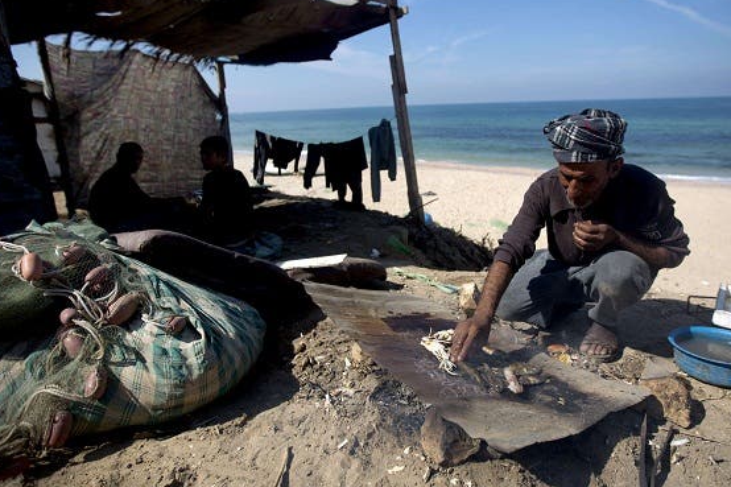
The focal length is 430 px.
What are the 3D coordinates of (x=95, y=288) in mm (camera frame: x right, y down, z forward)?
(-1264, 208, 2172)

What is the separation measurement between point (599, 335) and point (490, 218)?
635 centimetres

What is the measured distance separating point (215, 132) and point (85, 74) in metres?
2.24

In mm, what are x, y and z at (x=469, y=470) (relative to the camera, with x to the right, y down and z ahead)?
(435, 937, 1798)

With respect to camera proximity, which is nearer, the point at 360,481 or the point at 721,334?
the point at 360,481

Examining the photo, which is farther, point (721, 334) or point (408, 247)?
point (408, 247)

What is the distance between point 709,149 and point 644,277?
25.4 meters

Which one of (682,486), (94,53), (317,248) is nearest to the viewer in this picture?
(682,486)

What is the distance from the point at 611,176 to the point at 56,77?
793 centimetres

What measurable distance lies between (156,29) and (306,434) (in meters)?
5.30

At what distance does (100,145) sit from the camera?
7585mm

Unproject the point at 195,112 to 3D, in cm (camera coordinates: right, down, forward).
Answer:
(-318, -249, 840)

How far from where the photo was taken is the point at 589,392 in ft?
6.76

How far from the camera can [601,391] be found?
206 cm

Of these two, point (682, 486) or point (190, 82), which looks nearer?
point (682, 486)

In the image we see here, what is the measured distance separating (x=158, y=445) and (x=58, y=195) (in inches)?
327

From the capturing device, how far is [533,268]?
3.08 meters

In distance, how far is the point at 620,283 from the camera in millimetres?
2470

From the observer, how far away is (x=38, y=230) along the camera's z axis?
2.49 m

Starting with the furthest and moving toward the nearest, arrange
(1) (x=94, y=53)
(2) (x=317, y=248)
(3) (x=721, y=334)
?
1. (1) (x=94, y=53)
2. (2) (x=317, y=248)
3. (3) (x=721, y=334)

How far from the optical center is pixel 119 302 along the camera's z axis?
211cm

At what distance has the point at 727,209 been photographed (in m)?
8.88

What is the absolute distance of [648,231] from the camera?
252 cm
